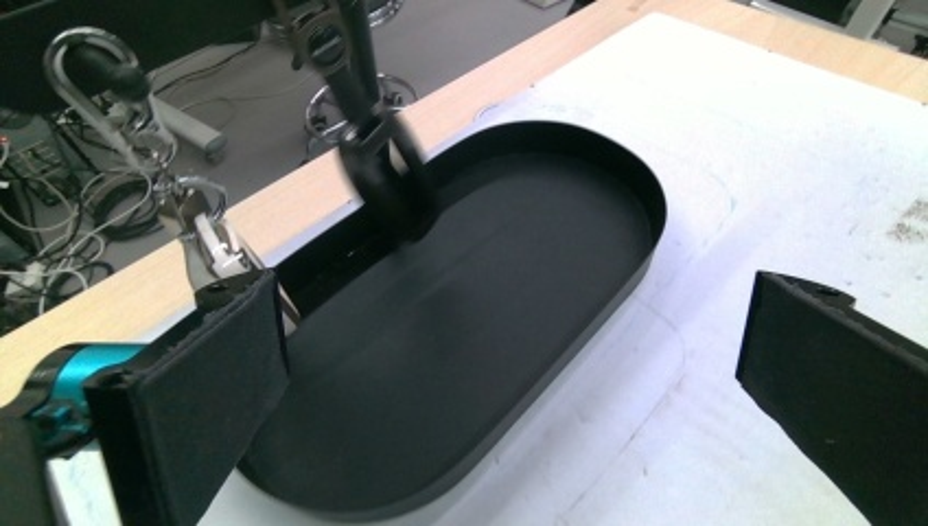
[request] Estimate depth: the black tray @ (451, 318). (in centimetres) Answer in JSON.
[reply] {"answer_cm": 28.2}
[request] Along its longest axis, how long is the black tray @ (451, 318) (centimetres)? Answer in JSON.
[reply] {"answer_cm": 29.7}
